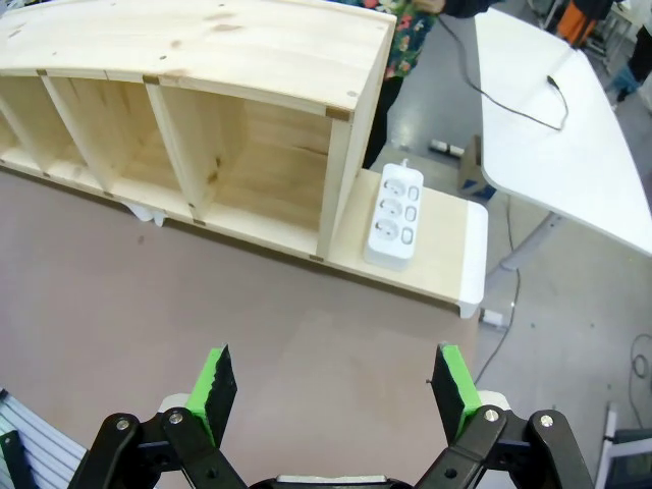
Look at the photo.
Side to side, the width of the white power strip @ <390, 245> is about 6.7 centimetres.
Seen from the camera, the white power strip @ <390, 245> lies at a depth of 52.2 centimetres.
